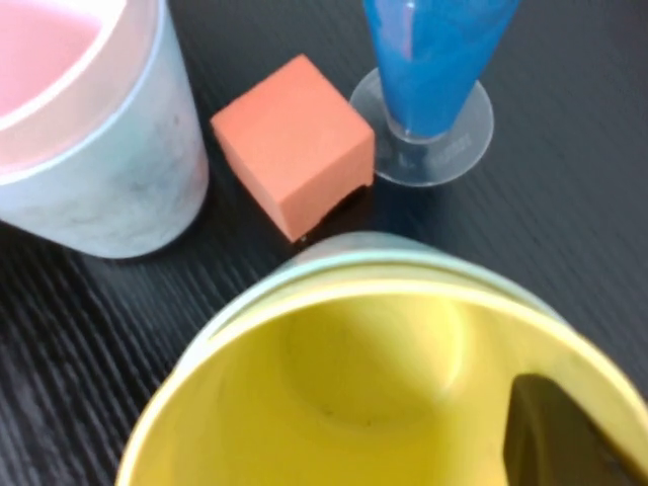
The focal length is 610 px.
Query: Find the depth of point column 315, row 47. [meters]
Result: That's 0.253 meters.
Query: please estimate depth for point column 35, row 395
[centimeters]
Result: Looks like 21.0 centimeters.
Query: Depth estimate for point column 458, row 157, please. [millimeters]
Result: Looks like 235 millimeters.
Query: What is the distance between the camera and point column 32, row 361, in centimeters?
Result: 21.5 centimeters.
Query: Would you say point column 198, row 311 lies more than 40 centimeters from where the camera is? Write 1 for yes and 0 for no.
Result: 0
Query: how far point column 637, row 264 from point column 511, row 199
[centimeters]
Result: 4.9 centimeters or so.
